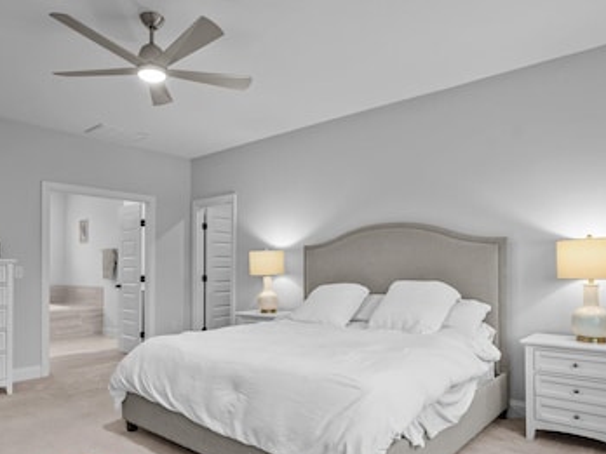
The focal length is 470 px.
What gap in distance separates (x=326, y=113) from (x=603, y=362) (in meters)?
3.17

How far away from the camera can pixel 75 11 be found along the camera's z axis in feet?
9.35

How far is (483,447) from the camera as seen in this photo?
118 inches

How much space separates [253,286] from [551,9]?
4.00 m

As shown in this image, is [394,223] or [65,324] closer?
[394,223]

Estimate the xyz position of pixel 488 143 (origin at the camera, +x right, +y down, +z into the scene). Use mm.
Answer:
(1496, -666, 4013)

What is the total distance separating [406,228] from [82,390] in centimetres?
338

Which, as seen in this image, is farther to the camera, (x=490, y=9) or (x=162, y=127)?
(x=162, y=127)

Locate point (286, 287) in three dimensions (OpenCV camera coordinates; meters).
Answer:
(-0.21, 0.71, 5.39)

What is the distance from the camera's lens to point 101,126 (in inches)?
197

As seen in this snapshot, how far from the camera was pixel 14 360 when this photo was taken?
15.0ft

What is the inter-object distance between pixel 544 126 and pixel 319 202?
7.25 feet

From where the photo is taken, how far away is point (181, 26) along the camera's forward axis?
3.05 metres

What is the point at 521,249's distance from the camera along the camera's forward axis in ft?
12.4

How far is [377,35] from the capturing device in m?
3.27

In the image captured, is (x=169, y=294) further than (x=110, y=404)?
Yes

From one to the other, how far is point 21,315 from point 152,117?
2454mm

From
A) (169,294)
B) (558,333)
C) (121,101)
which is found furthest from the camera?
(169,294)

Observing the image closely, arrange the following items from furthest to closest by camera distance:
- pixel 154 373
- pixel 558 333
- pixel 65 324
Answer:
1. pixel 65 324
2. pixel 558 333
3. pixel 154 373

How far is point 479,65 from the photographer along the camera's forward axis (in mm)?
3768

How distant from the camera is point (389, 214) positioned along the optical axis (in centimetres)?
457

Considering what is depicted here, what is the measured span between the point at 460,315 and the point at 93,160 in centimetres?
431

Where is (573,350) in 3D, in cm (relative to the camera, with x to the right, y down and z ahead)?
(168, 78, 301)
